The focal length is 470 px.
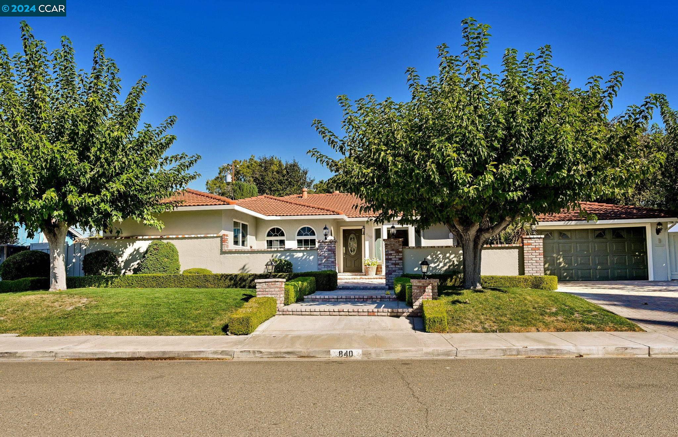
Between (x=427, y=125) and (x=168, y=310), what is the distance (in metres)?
7.72

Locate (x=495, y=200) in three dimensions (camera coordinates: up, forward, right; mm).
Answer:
(415, 10922, 3640)

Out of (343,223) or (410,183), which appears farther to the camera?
(343,223)

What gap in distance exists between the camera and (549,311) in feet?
35.0

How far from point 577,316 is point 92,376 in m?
9.55

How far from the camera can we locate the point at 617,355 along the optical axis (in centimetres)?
810

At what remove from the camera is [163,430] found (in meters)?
4.60

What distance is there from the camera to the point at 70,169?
13.0 meters

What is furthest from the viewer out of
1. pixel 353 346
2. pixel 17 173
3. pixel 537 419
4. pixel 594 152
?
pixel 17 173

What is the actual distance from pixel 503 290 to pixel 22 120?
14.3m

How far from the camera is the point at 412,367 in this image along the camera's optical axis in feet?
24.2

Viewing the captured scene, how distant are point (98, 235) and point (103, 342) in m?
14.3

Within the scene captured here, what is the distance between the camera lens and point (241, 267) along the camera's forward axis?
58.9ft

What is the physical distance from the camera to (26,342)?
9.56 metres

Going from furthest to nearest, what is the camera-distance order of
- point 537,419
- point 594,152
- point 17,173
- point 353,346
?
point 17,173, point 594,152, point 353,346, point 537,419

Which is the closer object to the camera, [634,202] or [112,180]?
[112,180]

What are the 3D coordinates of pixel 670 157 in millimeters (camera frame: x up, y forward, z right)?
(2399, 18422, 12986)

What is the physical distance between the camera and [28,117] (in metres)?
13.8

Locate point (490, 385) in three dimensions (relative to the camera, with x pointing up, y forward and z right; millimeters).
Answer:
(-2177, 6125, 1977)

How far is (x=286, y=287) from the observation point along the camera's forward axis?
1267cm

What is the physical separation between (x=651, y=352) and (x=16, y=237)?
2774 cm

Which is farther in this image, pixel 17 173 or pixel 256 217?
pixel 256 217

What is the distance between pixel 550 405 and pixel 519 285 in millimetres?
10469
